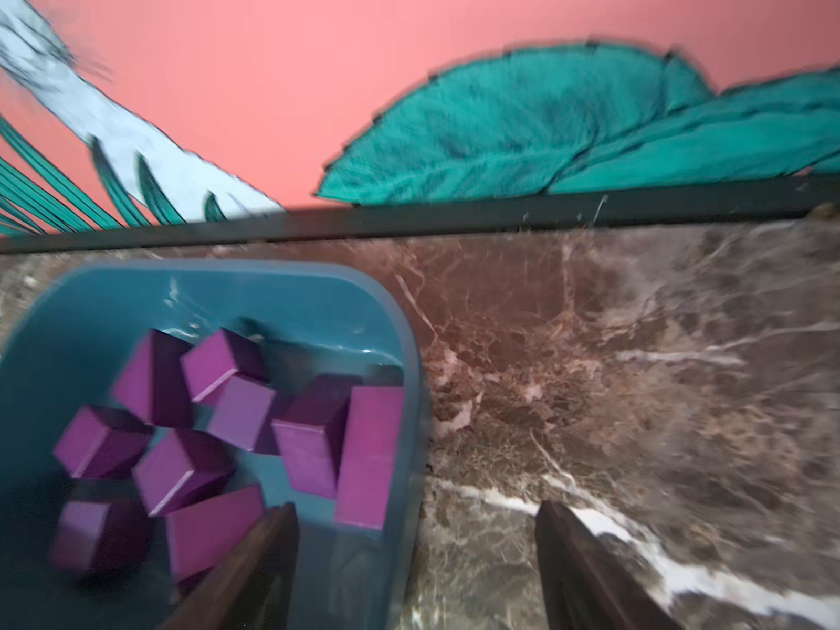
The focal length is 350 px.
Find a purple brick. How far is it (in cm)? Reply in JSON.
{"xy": [150, 390], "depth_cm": 20.3}
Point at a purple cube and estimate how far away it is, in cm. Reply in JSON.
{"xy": [186, 469], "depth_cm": 17.7}
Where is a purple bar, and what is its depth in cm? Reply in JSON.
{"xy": [228, 355], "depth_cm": 19.4}
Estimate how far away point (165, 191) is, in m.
0.30
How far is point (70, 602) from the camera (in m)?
0.18
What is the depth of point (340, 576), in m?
0.17
